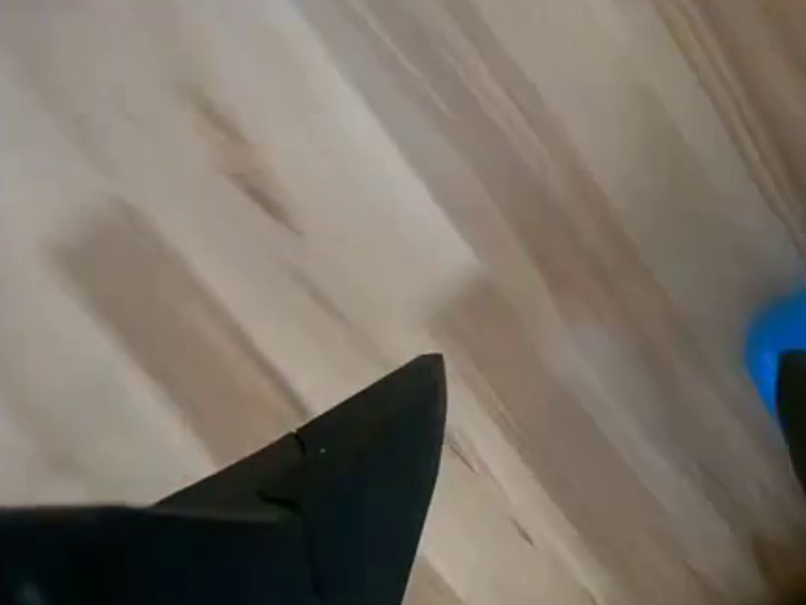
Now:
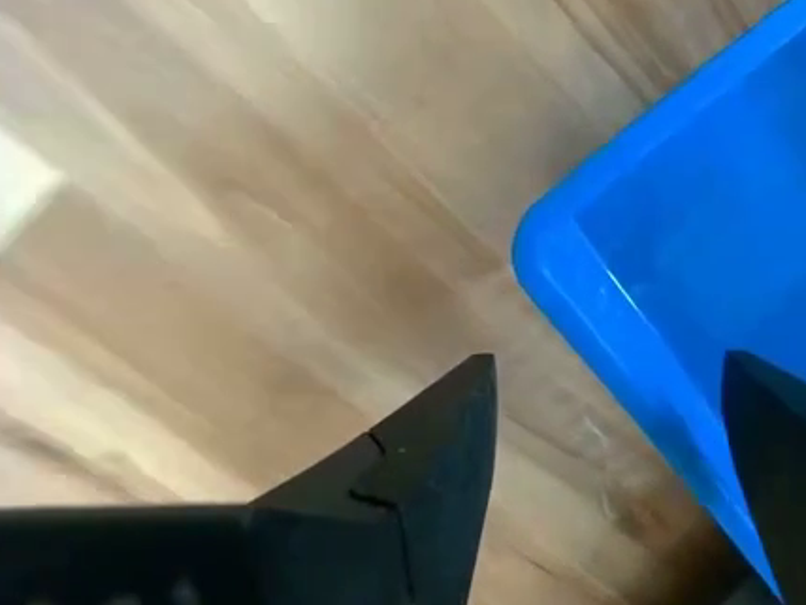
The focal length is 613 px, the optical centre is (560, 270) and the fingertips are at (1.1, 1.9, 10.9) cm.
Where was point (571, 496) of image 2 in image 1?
[727, 534]
